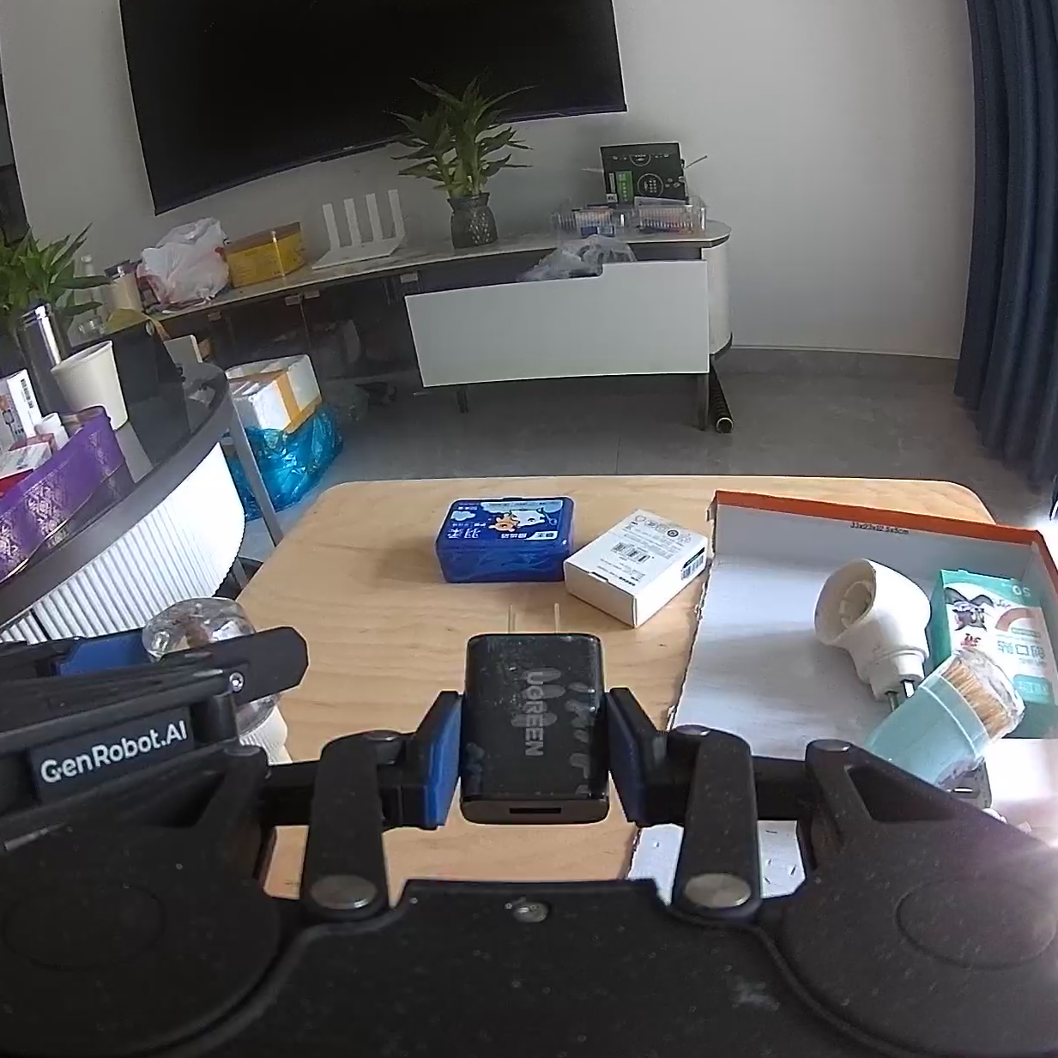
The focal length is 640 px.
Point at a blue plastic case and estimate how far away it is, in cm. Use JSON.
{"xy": [504, 537], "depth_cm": 40.8}
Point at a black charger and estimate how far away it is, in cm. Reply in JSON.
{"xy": [533, 743], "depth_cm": 12.2}
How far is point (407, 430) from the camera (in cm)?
154.1
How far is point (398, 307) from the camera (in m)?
1.374
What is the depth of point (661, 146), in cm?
121.4
